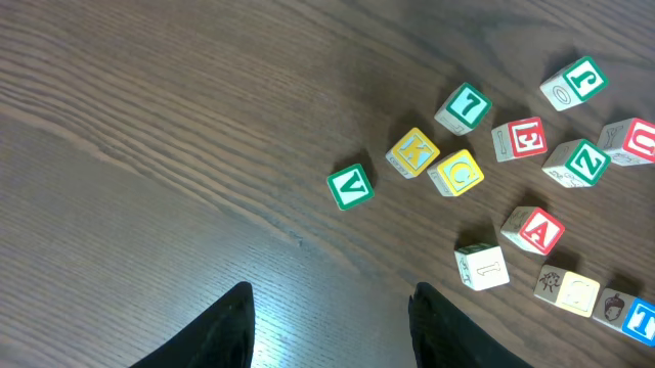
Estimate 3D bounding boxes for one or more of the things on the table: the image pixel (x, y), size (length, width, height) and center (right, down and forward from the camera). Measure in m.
wooden letter block: [573, 292]; [0.036, 0.030, 0.031]; [0.200, 0.089, 0.280] m
wooden letter block: [481, 267]; [0.032, 0.031, 0.031]; [0.128, 0.069, 0.281] m
wooden letter block: [534, 230]; [0.036, 0.035, 0.031]; [0.170, 0.040, 0.282] m
wooden letter block: [459, 172]; [0.033, 0.032, 0.031]; [0.107, -0.008, 0.285] m
wooden letter block: [576, 164]; [0.036, 0.035, 0.031]; [0.211, -0.016, 0.285] m
wooden letter block: [512, 140]; [0.030, 0.030, 0.031]; [0.165, -0.037, 0.286] m
wooden letter block: [467, 106]; [0.033, 0.032, 0.031]; [0.116, -0.063, 0.288] m
wooden letter block: [575, 84]; [0.036, 0.032, 0.031]; [0.213, -0.086, 0.289] m

